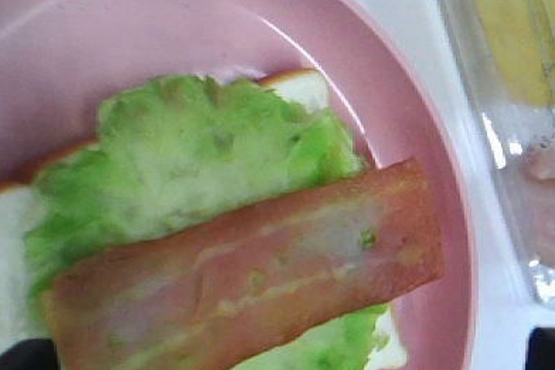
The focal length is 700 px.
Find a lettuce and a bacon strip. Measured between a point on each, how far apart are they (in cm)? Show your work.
Lettuce: pixel (189, 148), depth ~ 20.4 cm
Bacon strip: pixel (147, 318), depth ~ 18.7 cm
Gap across the image ~ 4.8 cm
Depth gap = 20.4 - 18.7 = 1.7 cm
Total distance = sqrt(gap across the image**2 + depth gap**2) = sqrt(4.8**2 + 1.7**2) = 5.1 cm
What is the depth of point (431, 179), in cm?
25.2
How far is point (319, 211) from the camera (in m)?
0.215
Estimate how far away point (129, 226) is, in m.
0.193
